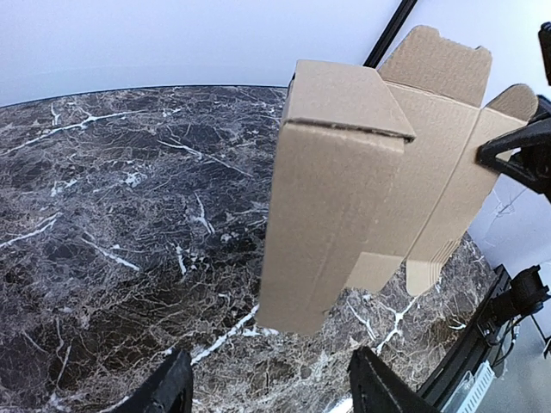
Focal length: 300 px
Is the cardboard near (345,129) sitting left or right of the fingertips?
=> right
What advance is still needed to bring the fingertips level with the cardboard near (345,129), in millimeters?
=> 45 mm
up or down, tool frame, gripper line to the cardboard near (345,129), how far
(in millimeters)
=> up by 71 mm
